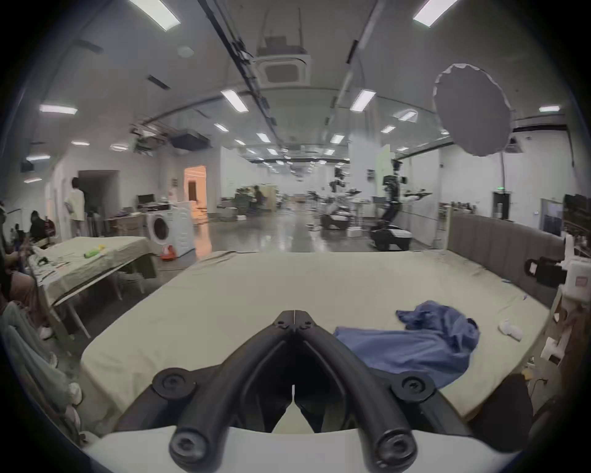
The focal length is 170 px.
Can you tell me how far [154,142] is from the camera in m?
4.901

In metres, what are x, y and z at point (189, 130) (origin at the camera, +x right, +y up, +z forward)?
(-3.837, 3.861, 4.794)

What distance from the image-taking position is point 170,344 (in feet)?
1.190

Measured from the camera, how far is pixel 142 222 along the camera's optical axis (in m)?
2.249

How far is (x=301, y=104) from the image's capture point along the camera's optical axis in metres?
6.150

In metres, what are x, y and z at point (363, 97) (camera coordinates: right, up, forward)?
(1.693, 3.495, 3.243)

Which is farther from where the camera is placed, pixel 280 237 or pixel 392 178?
pixel 280 237

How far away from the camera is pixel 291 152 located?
26.861ft

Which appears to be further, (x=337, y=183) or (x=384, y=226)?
(x=337, y=183)

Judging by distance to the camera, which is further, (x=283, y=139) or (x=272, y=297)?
(x=283, y=139)

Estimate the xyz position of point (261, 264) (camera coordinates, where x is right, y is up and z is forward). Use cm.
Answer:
(-19.8, -16.3, 101.5)

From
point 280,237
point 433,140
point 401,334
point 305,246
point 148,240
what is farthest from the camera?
point 433,140

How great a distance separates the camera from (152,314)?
0.477 m

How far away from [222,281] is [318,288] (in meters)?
0.459

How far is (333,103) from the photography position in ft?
19.091

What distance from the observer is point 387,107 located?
221.79 inches

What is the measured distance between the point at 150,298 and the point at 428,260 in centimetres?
161.5

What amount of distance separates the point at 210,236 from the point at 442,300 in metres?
4.259

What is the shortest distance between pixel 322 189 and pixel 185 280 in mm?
7813

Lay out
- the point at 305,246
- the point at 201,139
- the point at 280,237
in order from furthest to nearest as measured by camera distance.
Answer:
the point at 201,139, the point at 280,237, the point at 305,246

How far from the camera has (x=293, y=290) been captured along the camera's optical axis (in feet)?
2.383

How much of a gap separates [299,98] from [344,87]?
8.948 feet

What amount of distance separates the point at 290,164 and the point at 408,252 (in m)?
7.776
